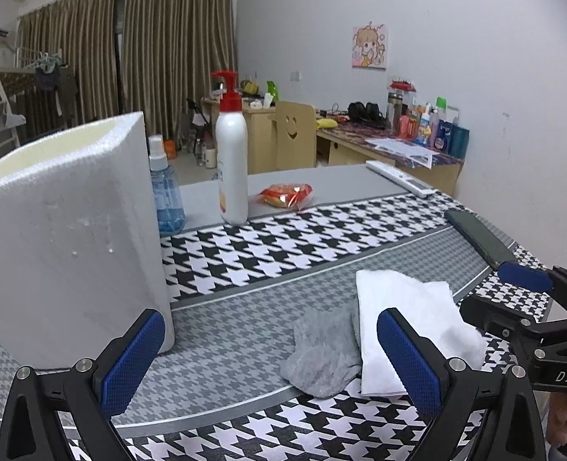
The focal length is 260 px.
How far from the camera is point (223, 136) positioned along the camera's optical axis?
0.283 metres

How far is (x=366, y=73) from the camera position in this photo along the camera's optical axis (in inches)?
51.35

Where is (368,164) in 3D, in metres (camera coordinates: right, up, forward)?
(0.207, 0.159, 0.585)

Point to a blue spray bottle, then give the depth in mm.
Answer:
[165, 191], 288 mm

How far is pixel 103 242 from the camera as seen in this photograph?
10.7 centimetres

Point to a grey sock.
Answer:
(322, 355)

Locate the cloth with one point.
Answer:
(405,312)

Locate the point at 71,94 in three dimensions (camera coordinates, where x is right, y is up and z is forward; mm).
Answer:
(-2620, 1749, 2025)

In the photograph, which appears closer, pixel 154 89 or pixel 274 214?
pixel 274 214

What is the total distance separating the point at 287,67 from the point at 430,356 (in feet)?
8.227

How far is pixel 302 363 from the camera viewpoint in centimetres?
16.3

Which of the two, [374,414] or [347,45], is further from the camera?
[347,45]

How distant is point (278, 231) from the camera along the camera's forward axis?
13.21 inches

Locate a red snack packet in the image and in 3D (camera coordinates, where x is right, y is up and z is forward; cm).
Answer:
[285, 196], at (0.3, 5.1, 38.1)

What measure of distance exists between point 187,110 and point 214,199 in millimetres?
3197

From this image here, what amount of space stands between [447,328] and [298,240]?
0.669 ft

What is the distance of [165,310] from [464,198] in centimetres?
126.8

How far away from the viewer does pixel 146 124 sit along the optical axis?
9.384ft

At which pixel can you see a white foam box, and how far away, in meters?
[57,237], 0.092 meters

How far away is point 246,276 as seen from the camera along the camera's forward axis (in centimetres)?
26.0

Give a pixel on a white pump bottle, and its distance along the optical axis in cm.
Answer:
[231, 154], 29.0 cm

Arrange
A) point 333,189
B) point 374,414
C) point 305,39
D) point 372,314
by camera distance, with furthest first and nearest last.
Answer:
point 305,39 > point 333,189 > point 372,314 > point 374,414

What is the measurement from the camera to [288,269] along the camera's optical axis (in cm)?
27.3
